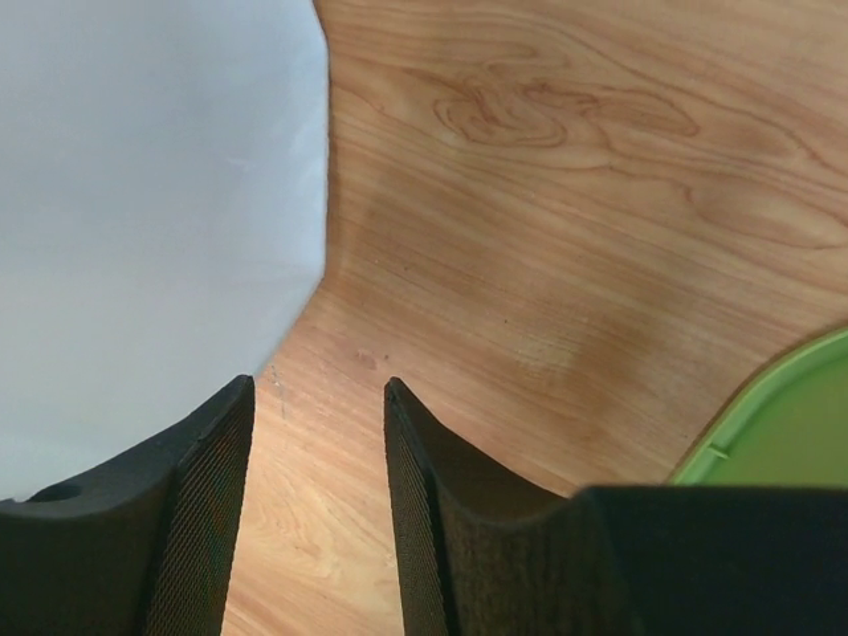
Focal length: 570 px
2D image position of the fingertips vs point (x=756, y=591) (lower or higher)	higher
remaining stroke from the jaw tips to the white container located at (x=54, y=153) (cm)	14
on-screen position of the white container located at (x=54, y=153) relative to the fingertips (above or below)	above
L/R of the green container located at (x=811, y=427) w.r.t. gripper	right
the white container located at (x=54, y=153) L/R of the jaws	left
